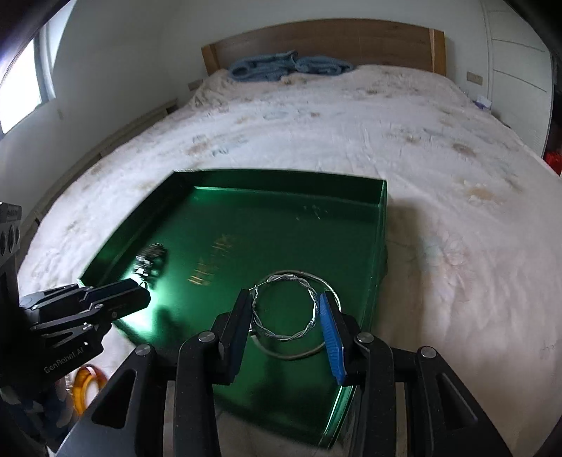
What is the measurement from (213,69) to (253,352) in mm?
1943

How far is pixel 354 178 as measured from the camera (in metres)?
0.204

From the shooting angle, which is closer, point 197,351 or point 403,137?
point 197,351

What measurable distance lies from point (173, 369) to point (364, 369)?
70mm

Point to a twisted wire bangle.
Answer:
(285,307)

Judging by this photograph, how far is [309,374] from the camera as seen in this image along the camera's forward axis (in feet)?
0.393

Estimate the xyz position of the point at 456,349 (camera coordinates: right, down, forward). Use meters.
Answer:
(0.120, 0.077, 0.102)

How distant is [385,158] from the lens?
0.278 meters

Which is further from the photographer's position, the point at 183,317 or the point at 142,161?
the point at 142,161

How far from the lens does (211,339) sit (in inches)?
2.92

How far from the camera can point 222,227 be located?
231mm

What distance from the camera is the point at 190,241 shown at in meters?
0.224

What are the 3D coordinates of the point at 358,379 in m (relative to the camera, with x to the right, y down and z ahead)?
(0.026, 0.050, 0.063)

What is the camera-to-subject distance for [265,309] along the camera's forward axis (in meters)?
0.157

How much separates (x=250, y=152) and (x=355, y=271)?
28.6 centimetres

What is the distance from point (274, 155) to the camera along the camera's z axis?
1.084 ft

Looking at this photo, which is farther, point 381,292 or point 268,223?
point 268,223

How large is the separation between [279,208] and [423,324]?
0.591 feet
